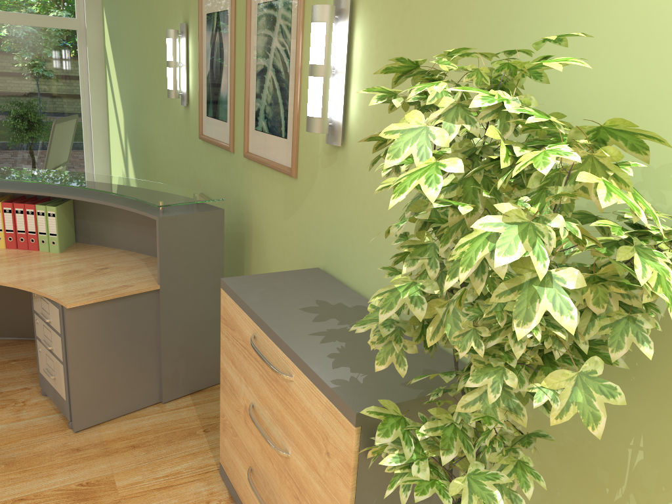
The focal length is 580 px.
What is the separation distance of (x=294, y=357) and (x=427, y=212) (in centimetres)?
85

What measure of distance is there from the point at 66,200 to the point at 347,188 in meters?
2.04

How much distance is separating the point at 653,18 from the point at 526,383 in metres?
0.81

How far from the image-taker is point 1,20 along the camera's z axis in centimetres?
715

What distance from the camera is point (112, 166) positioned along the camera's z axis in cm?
788

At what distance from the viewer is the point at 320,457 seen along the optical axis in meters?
1.73

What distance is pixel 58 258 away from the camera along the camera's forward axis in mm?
3369

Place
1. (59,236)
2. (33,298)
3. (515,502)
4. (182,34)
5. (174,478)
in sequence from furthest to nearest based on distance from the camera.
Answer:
(182,34)
(59,236)
(33,298)
(174,478)
(515,502)

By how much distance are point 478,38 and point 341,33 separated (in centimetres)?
75

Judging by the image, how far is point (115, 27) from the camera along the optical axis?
22.2ft

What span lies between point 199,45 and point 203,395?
2.30 m

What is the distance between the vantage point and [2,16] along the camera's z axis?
281 inches

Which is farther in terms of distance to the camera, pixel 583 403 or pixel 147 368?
pixel 147 368

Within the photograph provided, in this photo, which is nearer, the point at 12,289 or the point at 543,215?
the point at 543,215

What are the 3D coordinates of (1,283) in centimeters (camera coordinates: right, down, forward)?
(-170, 16, 296)

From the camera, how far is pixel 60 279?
3.04m

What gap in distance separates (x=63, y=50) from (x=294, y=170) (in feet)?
20.4

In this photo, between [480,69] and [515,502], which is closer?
[480,69]

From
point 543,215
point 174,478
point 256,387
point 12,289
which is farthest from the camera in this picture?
point 12,289

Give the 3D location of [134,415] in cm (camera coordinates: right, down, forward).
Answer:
(-109, 88, 314)

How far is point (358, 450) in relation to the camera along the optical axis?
5.11ft

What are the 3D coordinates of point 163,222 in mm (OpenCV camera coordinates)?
(-880, -153, 2974)

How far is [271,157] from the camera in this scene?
10.1 ft
